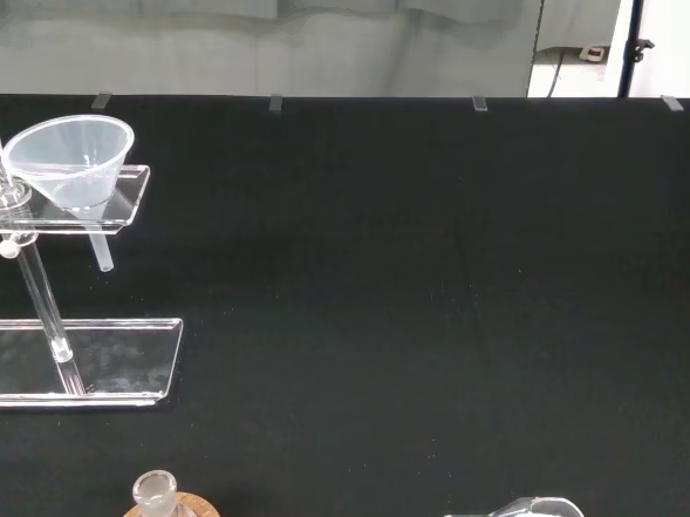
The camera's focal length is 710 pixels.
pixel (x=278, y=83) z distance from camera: 1359mm
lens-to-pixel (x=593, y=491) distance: 562mm
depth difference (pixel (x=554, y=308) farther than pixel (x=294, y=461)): 143mm
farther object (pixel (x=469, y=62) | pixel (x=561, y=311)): pixel (x=469, y=62)
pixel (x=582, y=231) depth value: 823mm
